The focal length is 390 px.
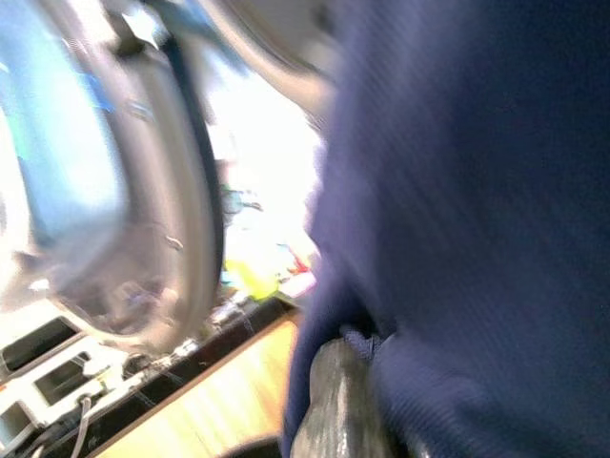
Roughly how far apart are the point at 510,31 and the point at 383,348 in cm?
5.2

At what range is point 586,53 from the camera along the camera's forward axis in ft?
0.16

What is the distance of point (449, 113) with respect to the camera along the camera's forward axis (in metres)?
0.06

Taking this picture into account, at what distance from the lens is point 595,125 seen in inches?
2.01

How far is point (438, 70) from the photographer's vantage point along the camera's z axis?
0.06m

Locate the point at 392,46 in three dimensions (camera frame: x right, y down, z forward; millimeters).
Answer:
(13, -27, 58)

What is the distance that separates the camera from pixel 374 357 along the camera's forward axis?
0.07 metres

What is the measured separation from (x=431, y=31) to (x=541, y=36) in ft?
0.05

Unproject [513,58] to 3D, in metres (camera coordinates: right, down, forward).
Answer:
(0.028, -0.023, 0.052)

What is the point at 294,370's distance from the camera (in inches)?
3.27

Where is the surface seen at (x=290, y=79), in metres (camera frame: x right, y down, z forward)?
(-0.009, -0.084, 0.222)

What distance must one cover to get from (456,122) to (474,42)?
11 mm

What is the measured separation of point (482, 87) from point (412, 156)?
0.53 inches

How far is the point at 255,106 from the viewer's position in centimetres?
25.4

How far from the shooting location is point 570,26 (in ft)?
0.16

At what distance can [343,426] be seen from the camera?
0.06 m
